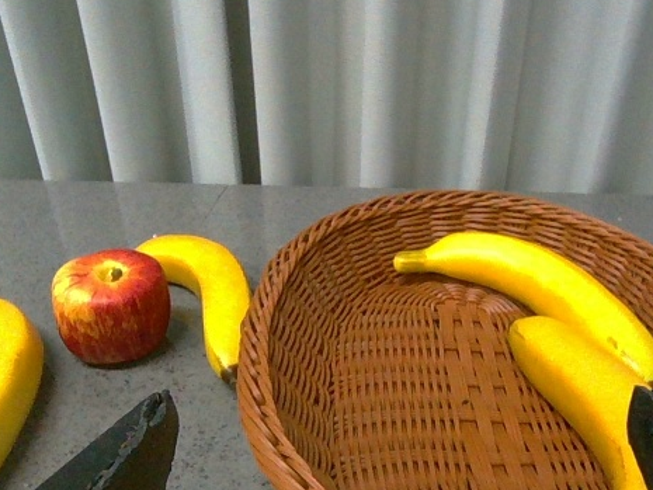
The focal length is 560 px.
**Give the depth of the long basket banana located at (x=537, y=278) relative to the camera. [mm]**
364 mm

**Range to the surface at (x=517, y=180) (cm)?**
66.5 cm

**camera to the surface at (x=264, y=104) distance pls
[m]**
0.617 m

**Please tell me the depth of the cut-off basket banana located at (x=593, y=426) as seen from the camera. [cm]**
25.7 cm

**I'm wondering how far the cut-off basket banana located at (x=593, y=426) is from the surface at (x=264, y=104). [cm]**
47.3 cm

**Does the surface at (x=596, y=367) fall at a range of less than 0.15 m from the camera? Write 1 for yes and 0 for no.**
0

